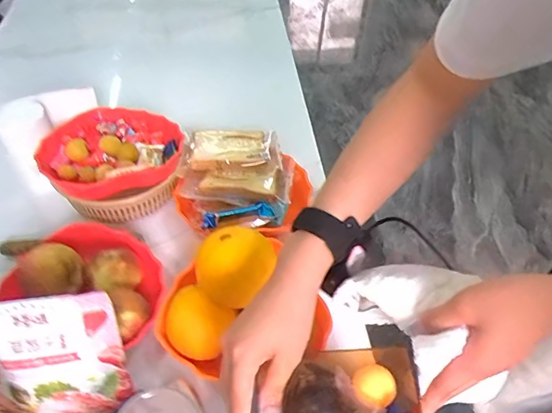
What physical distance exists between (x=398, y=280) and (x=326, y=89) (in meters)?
1.52

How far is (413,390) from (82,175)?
0.53 m

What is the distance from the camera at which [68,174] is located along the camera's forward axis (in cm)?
65.2

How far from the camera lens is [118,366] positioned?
0.48 m

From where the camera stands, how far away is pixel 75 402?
1.571 feet

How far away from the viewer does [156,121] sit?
0.72 meters

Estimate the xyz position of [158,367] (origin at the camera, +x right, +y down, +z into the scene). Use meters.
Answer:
(-0.151, 0.207, 0.564)

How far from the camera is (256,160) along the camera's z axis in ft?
2.24

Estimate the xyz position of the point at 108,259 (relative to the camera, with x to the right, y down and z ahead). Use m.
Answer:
(-0.220, 0.070, 0.577)

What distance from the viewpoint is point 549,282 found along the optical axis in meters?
0.31

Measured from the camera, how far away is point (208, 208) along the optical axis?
0.68 m

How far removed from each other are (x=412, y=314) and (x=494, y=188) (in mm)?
1283

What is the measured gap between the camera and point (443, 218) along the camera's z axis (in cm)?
141.7

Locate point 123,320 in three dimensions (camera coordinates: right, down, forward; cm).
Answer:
(-18.3, 13.7, 52.8)

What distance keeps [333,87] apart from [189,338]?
58.61 inches

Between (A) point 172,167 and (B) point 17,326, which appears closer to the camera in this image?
(B) point 17,326

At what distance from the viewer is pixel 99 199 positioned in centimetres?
62.4

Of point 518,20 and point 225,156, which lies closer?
point 518,20

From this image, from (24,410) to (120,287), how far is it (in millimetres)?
165

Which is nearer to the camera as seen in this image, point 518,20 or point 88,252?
point 518,20

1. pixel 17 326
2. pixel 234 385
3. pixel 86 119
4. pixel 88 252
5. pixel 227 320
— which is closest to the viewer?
pixel 234 385

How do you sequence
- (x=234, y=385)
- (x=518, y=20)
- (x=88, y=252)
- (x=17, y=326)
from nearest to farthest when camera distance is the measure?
1. (x=518, y=20)
2. (x=234, y=385)
3. (x=17, y=326)
4. (x=88, y=252)

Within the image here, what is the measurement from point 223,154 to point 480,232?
989 millimetres
